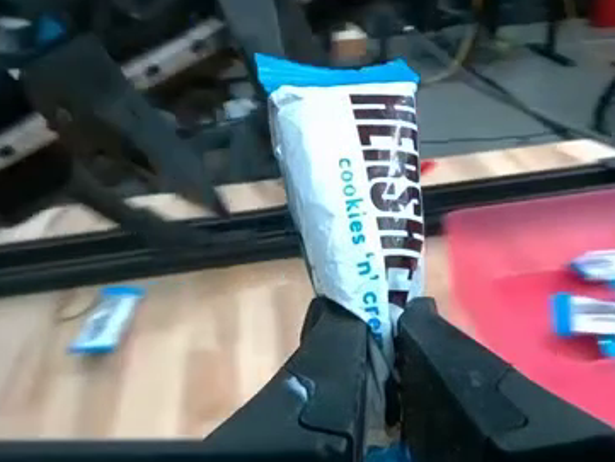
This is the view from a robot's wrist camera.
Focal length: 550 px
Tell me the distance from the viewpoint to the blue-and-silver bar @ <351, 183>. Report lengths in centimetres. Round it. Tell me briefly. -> The blue-and-silver bar @ <351, 183> lies at roughly 10 centimetres from the camera.
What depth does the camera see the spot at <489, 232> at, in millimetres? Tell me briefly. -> Looking through the camera, the spot at <489, 232> is about 454 millimetres away.
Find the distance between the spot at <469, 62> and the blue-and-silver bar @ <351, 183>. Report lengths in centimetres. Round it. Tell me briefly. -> Taking depth into account, the spot at <469, 62> and the blue-and-silver bar @ <351, 183> are 432 centimetres apart.
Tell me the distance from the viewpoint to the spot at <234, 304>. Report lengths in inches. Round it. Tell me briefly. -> The spot at <234, 304> has a depth from the camera of 19 inches.
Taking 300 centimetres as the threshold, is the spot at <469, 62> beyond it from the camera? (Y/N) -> Y
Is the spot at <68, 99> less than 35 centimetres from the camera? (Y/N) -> Y
